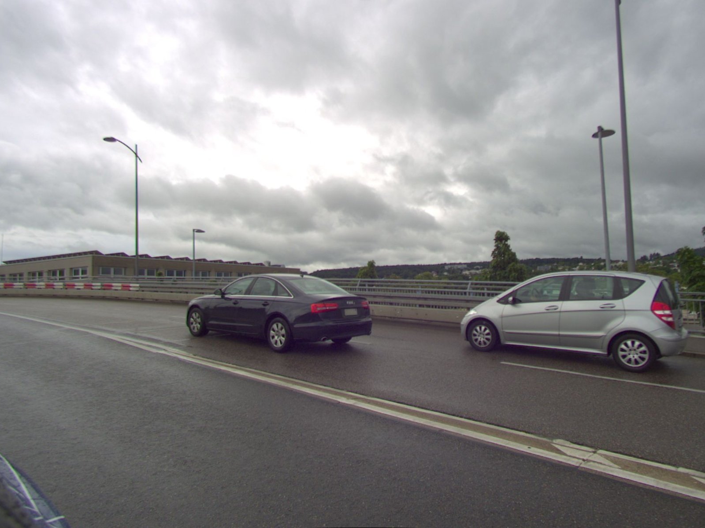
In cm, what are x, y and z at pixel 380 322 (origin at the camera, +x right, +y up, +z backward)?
(47, -94, -724)

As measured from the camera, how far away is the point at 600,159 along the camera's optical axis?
41.9ft

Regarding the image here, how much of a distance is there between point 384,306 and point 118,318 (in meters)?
11.2

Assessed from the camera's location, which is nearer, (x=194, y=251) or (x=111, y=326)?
(x=111, y=326)

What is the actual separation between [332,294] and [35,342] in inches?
283

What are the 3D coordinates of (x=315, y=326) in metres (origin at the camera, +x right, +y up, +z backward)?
(-0.62, -1.03, -7.51)

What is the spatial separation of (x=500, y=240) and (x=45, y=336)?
12.9 m

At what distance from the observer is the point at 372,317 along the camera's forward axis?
7231 mm

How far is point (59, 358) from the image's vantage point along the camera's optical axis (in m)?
7.79

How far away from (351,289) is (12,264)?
261ft

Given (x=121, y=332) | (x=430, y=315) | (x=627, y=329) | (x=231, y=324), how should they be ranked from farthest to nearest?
(x=430, y=315)
(x=121, y=332)
(x=231, y=324)
(x=627, y=329)

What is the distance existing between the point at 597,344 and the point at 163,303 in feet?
65.4

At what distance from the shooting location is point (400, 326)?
7.46m

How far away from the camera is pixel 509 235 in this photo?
1425 cm

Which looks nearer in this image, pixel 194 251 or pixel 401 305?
pixel 401 305

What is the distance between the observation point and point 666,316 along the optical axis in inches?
254

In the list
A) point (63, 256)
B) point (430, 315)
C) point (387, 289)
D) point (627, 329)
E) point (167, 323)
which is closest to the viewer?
point (627, 329)

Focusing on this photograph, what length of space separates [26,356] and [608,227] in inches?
564

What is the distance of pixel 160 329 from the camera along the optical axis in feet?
37.8

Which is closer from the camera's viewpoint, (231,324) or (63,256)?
(231,324)

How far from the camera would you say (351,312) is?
713cm

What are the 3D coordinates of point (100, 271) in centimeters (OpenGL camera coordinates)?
(-3289, -97, -5863)

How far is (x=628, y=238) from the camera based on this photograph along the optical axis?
9.46 meters
